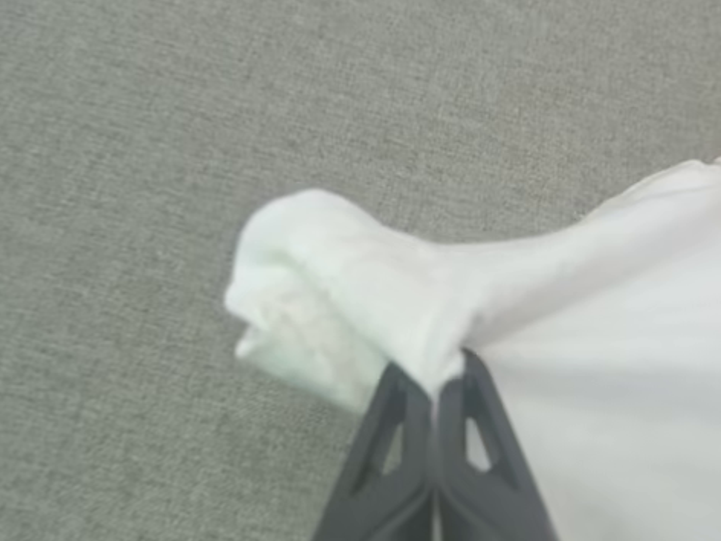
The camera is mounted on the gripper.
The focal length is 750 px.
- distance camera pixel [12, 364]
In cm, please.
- Roughly 17.8 centimeters from the viewpoint.
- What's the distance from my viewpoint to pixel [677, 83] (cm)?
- Looks like 25.0 centimeters.
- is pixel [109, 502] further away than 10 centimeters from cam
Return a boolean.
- true
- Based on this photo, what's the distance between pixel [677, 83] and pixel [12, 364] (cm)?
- Looks like 21.7 centimeters.
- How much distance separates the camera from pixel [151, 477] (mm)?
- 166 millimeters.
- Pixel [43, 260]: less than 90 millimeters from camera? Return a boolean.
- false
